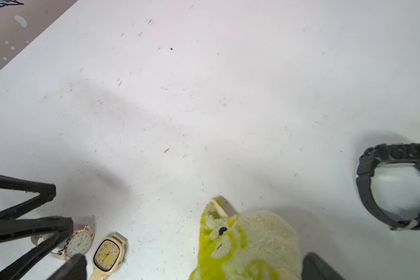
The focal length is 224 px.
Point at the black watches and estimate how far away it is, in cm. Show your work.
Position in the image: (402, 152)
Opposite edges: (403, 144), (404, 228)
Size in the image = sqrt((404 - 403)**2 + (228 - 144)**2) = 84 px
Real size ~ 7.7 cm
Depth = focal length * real size / size in the image = 224 * 7.7 / 84 = 20.5 cm
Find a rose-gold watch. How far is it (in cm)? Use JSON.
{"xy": [81, 241], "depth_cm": 26.4}
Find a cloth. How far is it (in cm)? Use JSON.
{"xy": [250, 271], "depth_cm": 17.4}
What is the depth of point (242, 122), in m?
0.32
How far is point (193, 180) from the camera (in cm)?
29.0
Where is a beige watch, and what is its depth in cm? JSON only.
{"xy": [109, 256], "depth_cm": 25.6}
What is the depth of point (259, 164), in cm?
28.4
